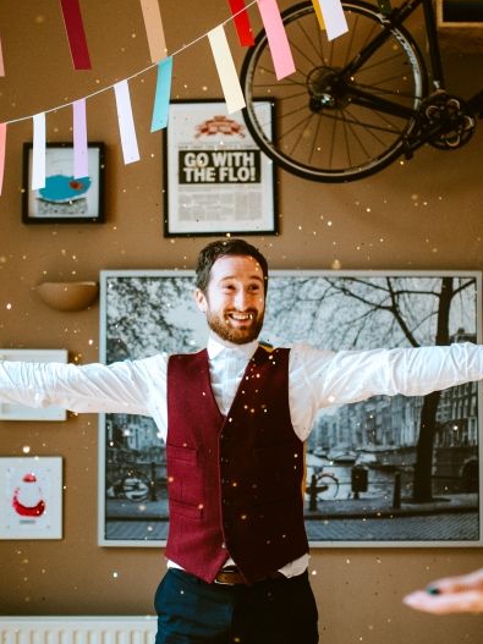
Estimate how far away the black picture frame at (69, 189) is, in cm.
274.6
